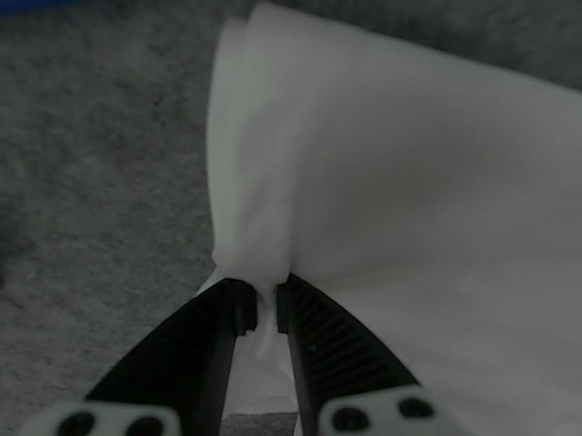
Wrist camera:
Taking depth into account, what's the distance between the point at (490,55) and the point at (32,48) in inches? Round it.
3
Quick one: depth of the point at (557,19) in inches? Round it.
3
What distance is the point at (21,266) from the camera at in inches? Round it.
5
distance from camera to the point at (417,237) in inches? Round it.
4
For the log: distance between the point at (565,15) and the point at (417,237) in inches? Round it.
2
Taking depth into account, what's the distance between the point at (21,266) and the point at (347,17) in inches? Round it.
5
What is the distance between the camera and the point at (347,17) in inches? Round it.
3
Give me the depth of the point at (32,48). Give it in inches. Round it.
3
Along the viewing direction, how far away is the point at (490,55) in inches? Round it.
3
